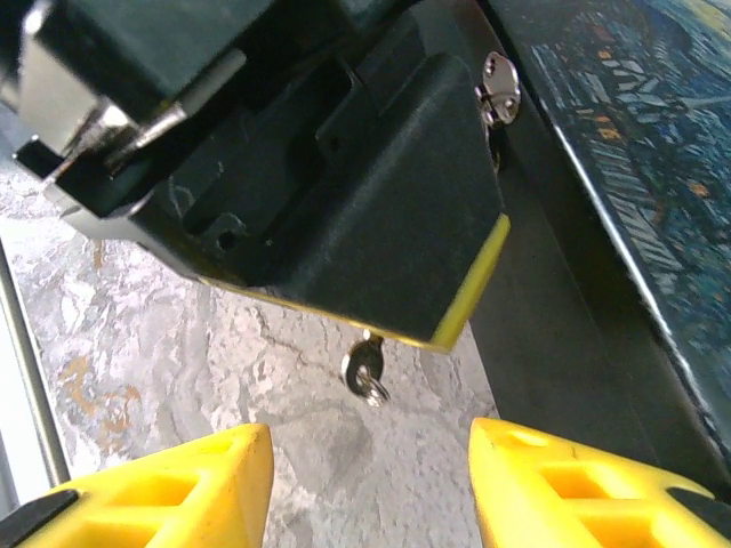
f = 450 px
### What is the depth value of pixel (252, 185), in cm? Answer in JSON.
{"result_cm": 6.7}

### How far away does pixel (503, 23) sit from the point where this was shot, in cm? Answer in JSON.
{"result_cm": 12.0}

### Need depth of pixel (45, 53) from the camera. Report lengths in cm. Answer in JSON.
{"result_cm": 3.2}

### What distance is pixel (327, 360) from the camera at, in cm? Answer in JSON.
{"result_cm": 16.3}

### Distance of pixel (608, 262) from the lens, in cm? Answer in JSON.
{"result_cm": 8.7}

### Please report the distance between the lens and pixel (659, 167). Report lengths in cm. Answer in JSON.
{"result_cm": 9.8}

